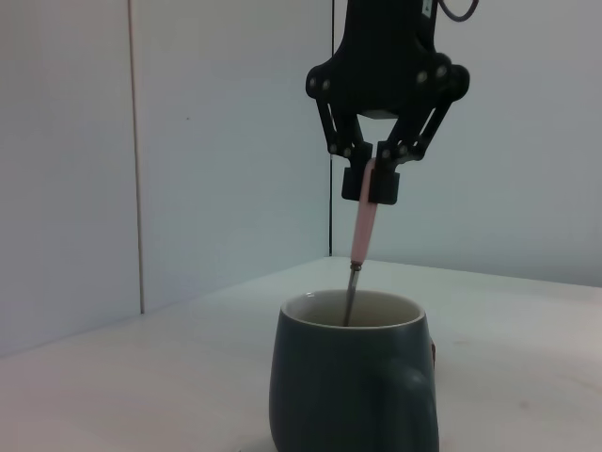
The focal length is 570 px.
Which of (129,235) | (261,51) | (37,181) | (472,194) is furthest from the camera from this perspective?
(472,194)

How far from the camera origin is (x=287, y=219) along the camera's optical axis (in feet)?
2.789

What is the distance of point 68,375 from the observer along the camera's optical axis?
1.503ft

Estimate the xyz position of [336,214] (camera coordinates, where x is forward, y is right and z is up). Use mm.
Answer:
(958, 70, 24)

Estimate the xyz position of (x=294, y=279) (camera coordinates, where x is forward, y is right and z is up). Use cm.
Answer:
(79.1, 0.0, -7.0)

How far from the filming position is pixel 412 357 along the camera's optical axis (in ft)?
0.907

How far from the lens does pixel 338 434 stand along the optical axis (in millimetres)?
269

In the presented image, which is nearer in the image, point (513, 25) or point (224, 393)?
point (224, 393)

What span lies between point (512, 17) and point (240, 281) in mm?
518

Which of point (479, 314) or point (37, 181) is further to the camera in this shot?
point (479, 314)

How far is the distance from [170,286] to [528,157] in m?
0.519

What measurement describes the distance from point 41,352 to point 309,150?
50.9 centimetres

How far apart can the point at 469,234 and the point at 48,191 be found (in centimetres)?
59.2

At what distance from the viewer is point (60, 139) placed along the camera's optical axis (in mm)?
523

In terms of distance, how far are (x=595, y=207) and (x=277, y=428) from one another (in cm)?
64.8

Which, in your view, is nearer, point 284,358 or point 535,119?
point 284,358

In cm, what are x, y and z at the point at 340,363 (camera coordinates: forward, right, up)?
(26.9, 2.2, -6.3)

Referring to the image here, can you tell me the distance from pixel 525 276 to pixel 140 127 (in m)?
0.571

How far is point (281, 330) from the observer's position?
0.293 meters

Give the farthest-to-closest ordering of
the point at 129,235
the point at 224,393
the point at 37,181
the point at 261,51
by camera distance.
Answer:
1. the point at 261,51
2. the point at 129,235
3. the point at 37,181
4. the point at 224,393

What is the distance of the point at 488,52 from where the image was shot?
81.4 centimetres

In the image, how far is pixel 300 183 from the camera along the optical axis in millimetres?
873

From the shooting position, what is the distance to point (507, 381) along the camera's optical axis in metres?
0.446
